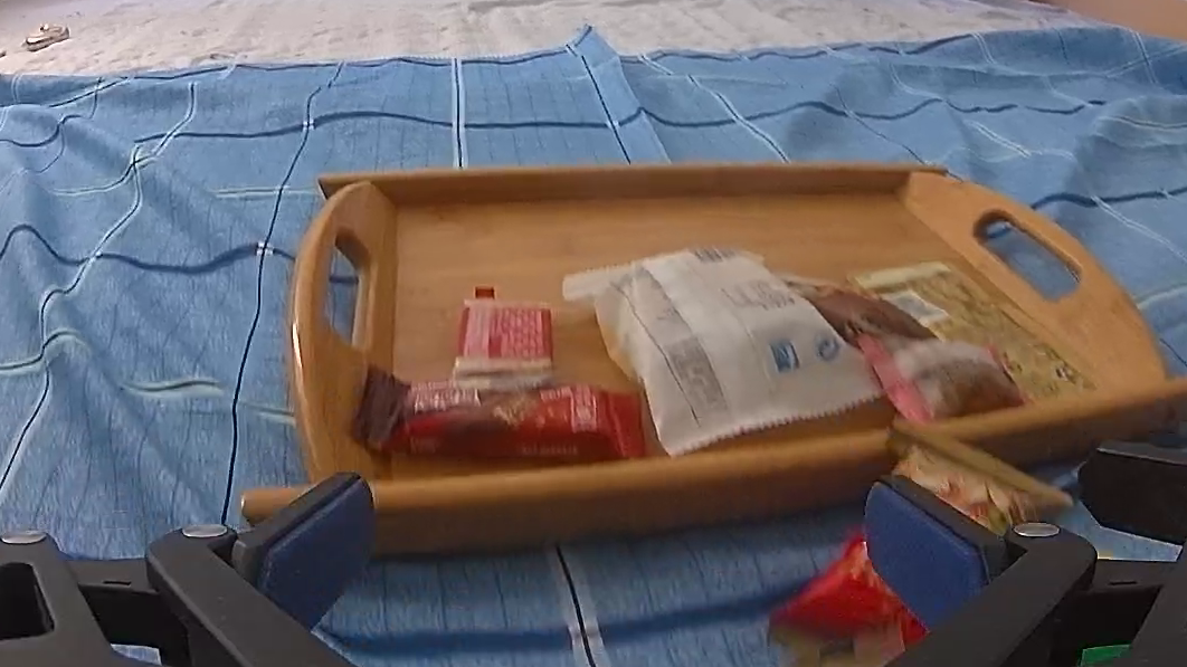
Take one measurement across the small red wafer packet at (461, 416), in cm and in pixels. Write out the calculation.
Real span: about 9.4 cm
Endpoints: (358, 408), (642, 430)
Apparent span = sqrt((642 - 358)^2 + (430 - 408)^2) = 285 px
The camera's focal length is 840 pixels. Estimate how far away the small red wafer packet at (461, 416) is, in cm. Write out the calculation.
Distance = focal length * real span / apparent span = 840 * 9.4 / 285 = 27.7 cm
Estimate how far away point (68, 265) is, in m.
0.36
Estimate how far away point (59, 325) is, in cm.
28.4
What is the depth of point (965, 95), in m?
0.74
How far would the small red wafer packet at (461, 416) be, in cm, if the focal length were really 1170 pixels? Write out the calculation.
Distance = focal length * real span / apparent span = 1170 * 9.4 / 285 = 38.6 cm
